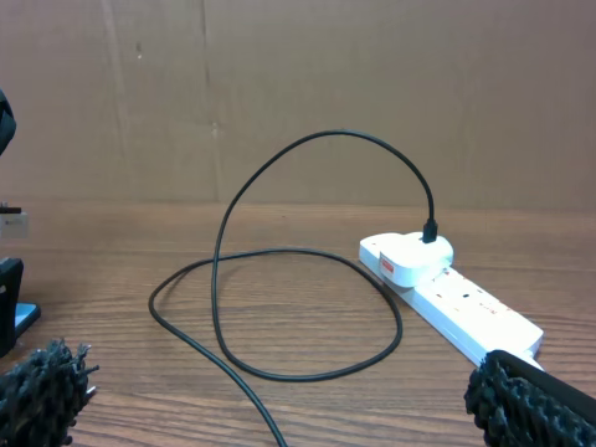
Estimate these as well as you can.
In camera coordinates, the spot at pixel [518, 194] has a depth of 606 millimeters.
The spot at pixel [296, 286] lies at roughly 439 millimeters from the camera.
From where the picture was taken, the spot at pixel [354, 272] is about 461 millimeters away.
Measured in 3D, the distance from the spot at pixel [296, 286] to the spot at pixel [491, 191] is 356 millimeters.
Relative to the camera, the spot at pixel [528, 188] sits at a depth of 601 millimeters.
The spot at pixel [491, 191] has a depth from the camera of 608 millimeters.
